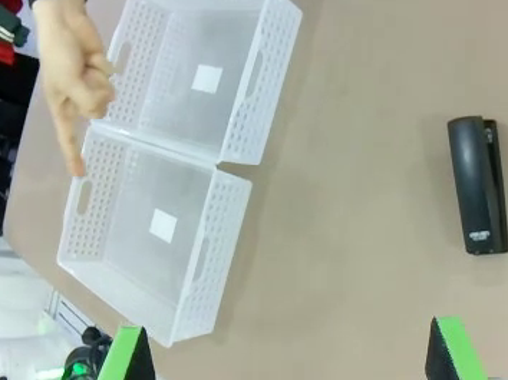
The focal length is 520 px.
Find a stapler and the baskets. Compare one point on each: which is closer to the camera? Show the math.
Stapler: pixel (478, 184), depth ≈ 40.2 cm
Baskets: pixel (198, 264), depth ≈ 56.2 cm
Depths: 40.2 < 56.2
Closer to the camera: stapler
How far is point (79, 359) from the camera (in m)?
0.987
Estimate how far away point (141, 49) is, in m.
0.746
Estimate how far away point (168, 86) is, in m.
0.735
